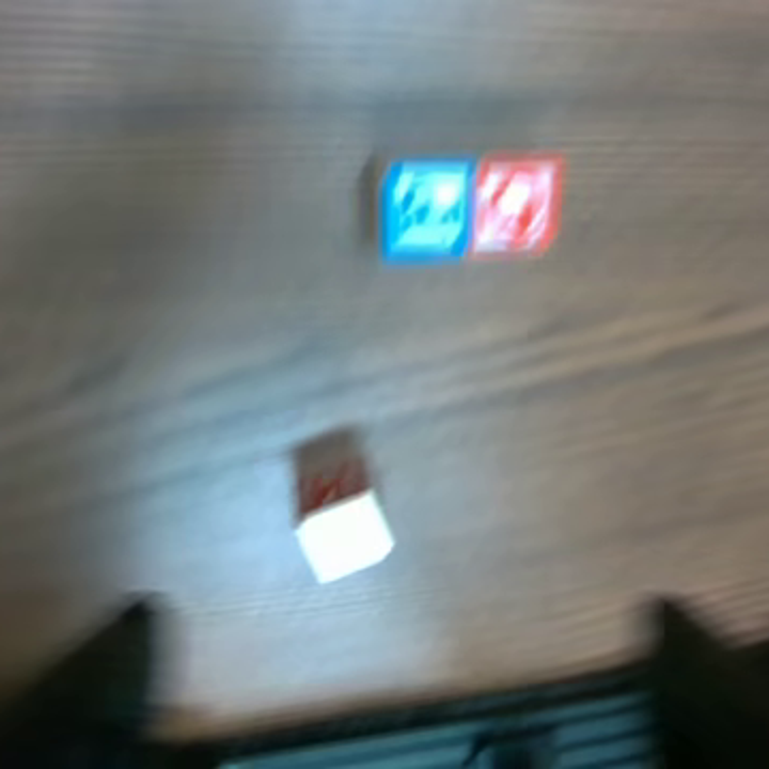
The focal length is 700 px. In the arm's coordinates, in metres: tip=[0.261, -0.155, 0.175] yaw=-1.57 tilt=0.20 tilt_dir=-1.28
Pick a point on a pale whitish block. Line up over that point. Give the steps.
Pale whitish block: at (344, 532)
Going straight down, the gripper lands at: (300, 287)
Offset right in the image: about 0.012 m
Offset up in the image: about -0.093 m
Image right, in the arm's axes = (cos(yaw), sin(yaw)) = (cos(-1.57), sin(-1.57)) = (0.001, -1.000)
Image up, in the arm's axes = (-sin(yaw), cos(yaw)) = (1.000, 0.001)
Move = offset right * image right + offset up * image up = 0.012 * (0.001, -1.000) + (-0.093) * (1.000, 0.001) = (-0.093, -0.012) m
Goal = tip + move = (0.261, -0.155) + (-0.093, -0.012) = (0.168, -0.167) m
Length of the move = sqrt((-0.093)^2 + (-0.012)^2) = 0.094 m
Lined up before moving (within 0.02 m)? 0.094 >= 0.02, so no
